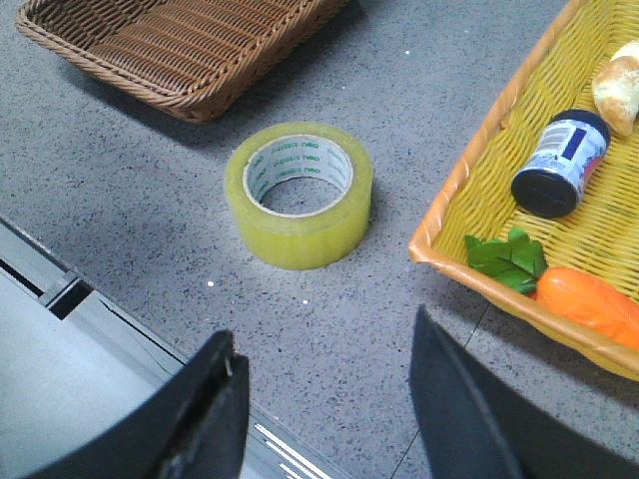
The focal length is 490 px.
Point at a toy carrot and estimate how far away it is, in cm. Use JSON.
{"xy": [589, 299], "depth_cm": 29.4}
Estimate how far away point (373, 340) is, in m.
0.337
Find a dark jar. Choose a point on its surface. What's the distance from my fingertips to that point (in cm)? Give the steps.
Where the fingertips would meet: pixel (328, 362), depth: about 11.7 cm
Dark jar: pixel (559, 166), depth: about 34.3 cm
Ahead = object depth - fingertip depth = 34.3 - 11.7 = 22.6 cm
Right of the fingertips: about 16.5 cm
Down from the fingertips: about -7.5 cm
Total distance = sqrt(ahead^2 + right^2 + down^2) = sqrt(22.6^2 + 16.5^2 + (-7.5)^2) = 29.0 cm
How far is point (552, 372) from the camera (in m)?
0.318
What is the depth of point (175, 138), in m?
0.459
